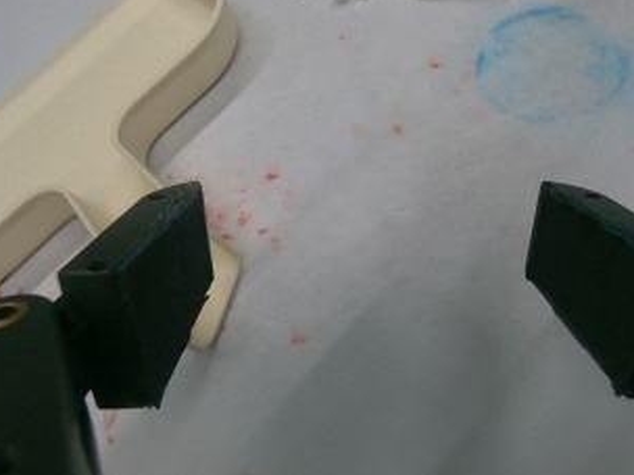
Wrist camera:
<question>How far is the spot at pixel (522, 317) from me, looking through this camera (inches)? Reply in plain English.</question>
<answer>I'd estimate 4.4 in.</answer>
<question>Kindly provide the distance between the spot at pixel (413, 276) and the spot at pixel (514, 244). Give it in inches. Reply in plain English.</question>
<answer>roughly 1.1 in</answer>
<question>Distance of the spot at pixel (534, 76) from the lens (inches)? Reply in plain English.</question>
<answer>Somewhere near 5.5 in.</answer>
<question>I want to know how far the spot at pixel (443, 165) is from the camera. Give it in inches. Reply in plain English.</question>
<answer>Around 5.4 in.</answer>
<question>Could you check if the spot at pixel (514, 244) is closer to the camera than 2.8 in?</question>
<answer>No.</answer>
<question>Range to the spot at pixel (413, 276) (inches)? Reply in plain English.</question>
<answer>Around 4.9 in.</answer>
